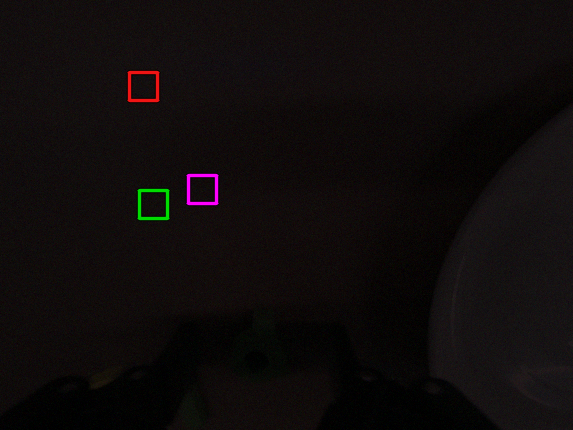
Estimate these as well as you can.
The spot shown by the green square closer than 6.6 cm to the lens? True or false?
false
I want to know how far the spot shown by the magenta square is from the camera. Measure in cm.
~13.4 cm
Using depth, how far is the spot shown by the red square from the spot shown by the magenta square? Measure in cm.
~4.2 cm
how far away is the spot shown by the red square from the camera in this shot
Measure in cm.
~12.1 cm
